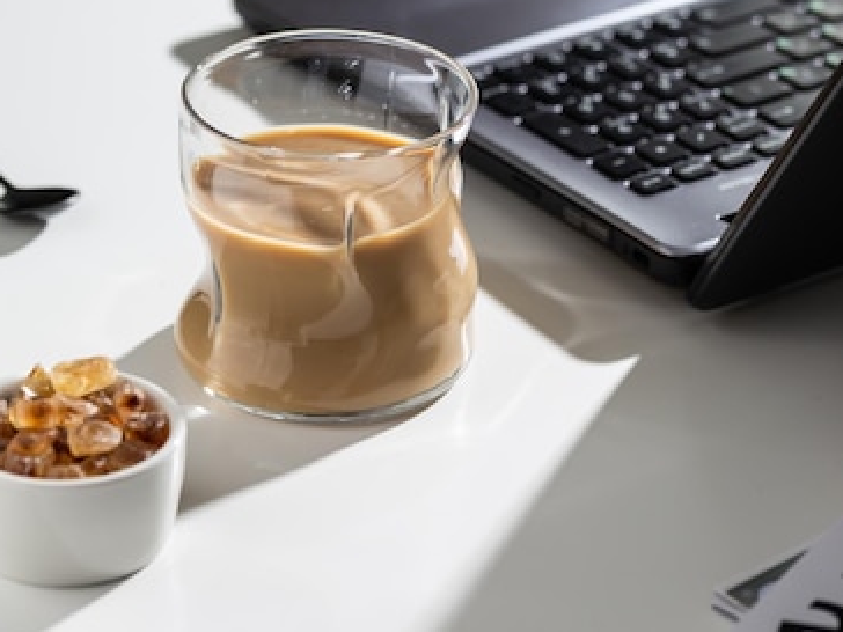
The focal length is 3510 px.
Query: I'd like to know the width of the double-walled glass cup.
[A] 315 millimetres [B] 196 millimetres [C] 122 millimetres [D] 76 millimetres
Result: D
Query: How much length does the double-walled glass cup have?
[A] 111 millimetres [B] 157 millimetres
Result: A
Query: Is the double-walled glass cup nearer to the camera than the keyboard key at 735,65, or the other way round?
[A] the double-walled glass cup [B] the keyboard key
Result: A
